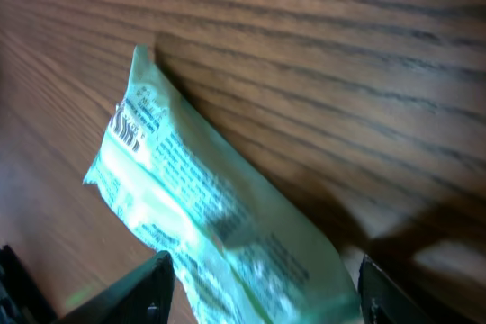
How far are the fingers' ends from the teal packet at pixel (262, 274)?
approximately 0.004 m
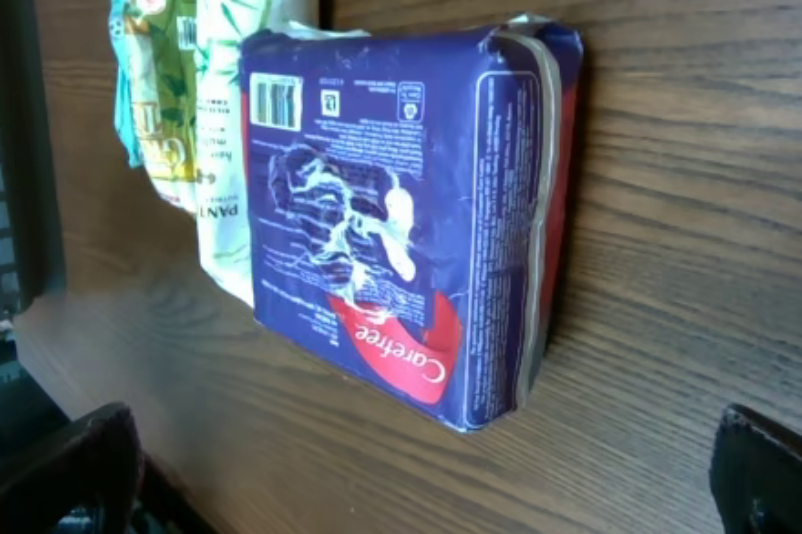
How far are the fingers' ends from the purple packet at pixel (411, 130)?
approximately 0.099 m
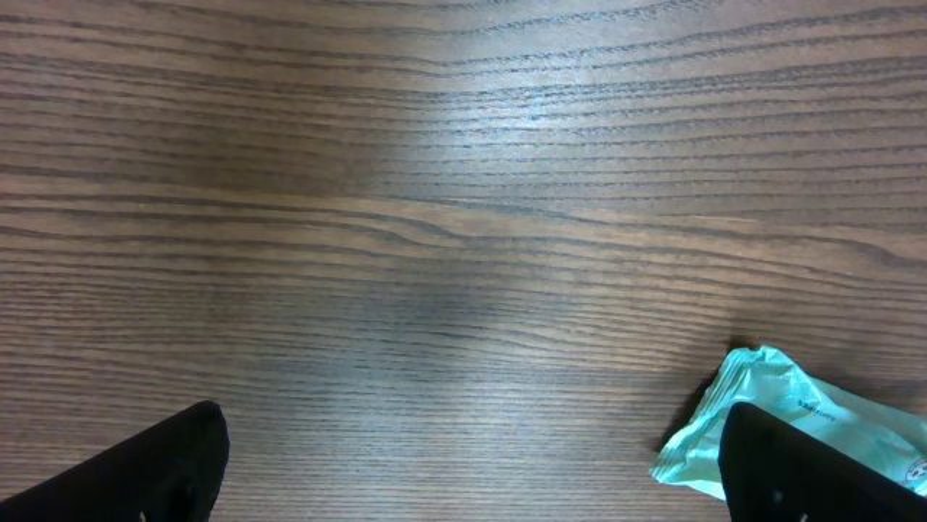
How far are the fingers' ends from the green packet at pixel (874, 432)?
approximately 0.232 m
